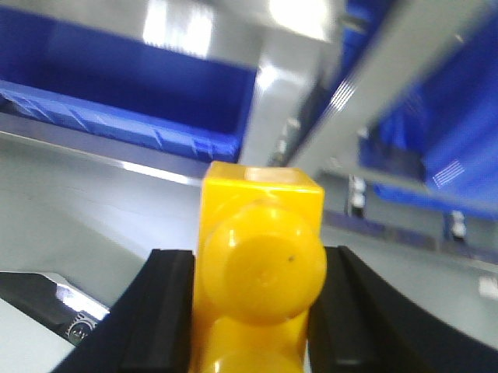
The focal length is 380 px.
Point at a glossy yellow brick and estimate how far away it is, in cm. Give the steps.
Position in the image: (261, 265)
Edge pixels: (194, 266), (325, 275)
Size in pixels = √((325 - 194)² + (275 - 266)²) = 131 px
Real size ≈ 3.0 cm
Distance from the camera = focal length · real size / size in pixels = 380 · 3.0 / 131 = 8.7 cm
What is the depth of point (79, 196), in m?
0.965
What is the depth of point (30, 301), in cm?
87.5
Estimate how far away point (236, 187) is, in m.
0.092
